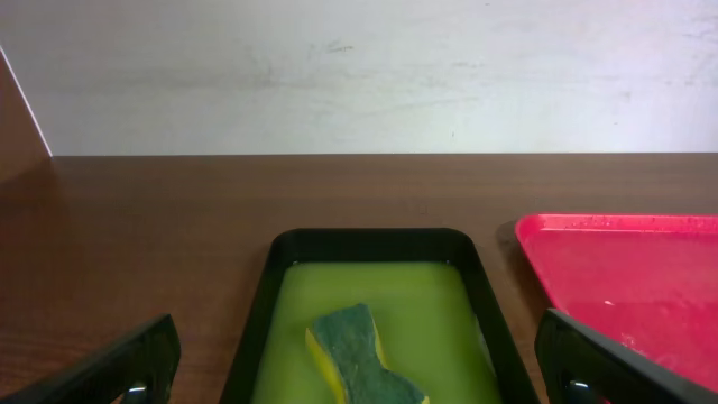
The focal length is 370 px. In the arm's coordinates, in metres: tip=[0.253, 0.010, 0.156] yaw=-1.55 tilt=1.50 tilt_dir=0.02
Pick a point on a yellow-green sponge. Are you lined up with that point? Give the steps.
Yellow-green sponge: pixel (342, 337)
Going straight down, the gripper lands: below the picture
Gap right in the picture: about -0.014 m
Gap up in the picture: about 0.112 m
Picture right, in the arm's axes = (cos(yaw), sin(yaw)) = (cos(-1.55), sin(-1.55)) = (0.021, -1.000)
Picture up, in the arm's axes = (-sin(yaw), cos(yaw)) = (1.000, 0.021)
Move = gap right * picture right + gap up * picture up = -0.014 * (0.021, -1.000) + 0.112 * (1.000, 0.021) = (0.112, 0.016) m
New position = tip + move = (0.253, 0.010) + (0.112, 0.016) = (0.365, 0.026) m
Length of the move = sqrt(0.112^2 + 0.016^2) = 0.113 m
Lined up (within 0.02 m)? 0.113 >= 0.02, so no
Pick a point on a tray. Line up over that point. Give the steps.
Tray: pixel (626, 265)
Going straight down, the gripper lands: below the picture
Gap right in the picture: about 0.269 m
Gap up in the picture: about 0.221 m
Picture right, in the arm's axes = (cos(yaw), sin(yaw)) = (cos(-1.55), sin(-1.55)) = (0.021, -1.000)
Picture up, in the arm's axes = (-sin(yaw), cos(yaw)) = (1.000, 0.021)
Move = gap right * picture right + gap up * picture up = 0.269 * (0.021, -1.000) + 0.221 * (1.000, 0.021) = (0.227, -0.264) m
New position = tip + move = (0.253, 0.010) + (0.227, -0.264) = (0.480, -0.254) m
Length of the move = sqrt(0.227^2 + (-0.264)^2) = 0.348 m
Lined up to begin with (within 0.02 m)? 0.348 >= 0.02, so no
